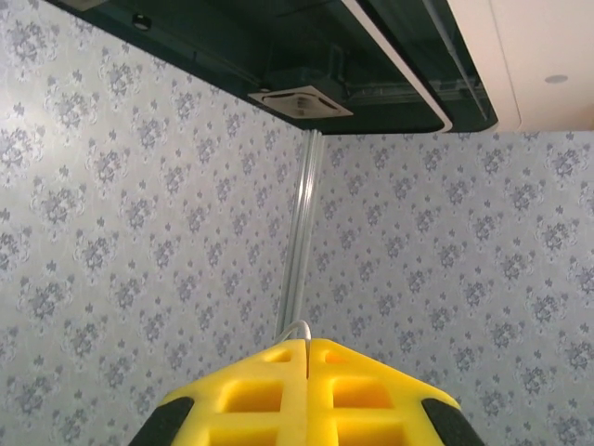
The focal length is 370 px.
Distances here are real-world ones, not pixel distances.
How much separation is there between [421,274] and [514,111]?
131.45 inches

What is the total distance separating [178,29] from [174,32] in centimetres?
5.5

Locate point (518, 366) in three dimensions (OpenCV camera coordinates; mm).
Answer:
(396, 261, 658)

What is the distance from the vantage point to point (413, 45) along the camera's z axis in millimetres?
3426

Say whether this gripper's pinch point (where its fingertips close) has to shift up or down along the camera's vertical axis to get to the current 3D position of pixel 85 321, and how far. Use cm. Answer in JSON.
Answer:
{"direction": "down", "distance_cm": 10.9}

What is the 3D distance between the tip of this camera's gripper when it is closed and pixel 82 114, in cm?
53.7

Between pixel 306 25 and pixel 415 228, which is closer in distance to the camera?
pixel 415 228

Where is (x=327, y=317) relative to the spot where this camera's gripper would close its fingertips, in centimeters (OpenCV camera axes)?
(6.1, 19.2, 79.1)

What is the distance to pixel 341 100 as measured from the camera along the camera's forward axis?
388.6 cm

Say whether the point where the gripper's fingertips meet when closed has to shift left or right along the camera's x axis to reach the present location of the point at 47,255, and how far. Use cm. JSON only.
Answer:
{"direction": "left", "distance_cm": 34.1}

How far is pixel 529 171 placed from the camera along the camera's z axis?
0.663 meters

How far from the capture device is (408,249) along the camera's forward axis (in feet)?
2.573

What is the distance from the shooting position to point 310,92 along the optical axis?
3.746 meters

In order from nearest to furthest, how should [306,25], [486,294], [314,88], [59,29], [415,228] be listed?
[59,29]
[486,294]
[415,228]
[306,25]
[314,88]

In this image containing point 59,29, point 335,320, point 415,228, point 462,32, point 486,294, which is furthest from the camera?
point 462,32

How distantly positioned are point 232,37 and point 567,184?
3521 mm

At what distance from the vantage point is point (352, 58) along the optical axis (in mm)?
3808

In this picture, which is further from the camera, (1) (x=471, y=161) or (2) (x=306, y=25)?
(2) (x=306, y=25)

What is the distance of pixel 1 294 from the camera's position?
1.463 ft

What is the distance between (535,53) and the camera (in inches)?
91.67

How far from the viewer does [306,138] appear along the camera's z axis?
0.915 meters

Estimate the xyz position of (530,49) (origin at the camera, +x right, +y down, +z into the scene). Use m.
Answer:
(1.463, -1.110, 2.300)

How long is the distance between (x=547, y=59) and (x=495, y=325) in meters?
2.471

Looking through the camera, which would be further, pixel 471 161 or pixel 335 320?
pixel 335 320

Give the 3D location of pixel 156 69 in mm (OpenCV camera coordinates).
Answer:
(-231, -245, 575)

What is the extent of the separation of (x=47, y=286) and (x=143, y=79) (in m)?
0.332
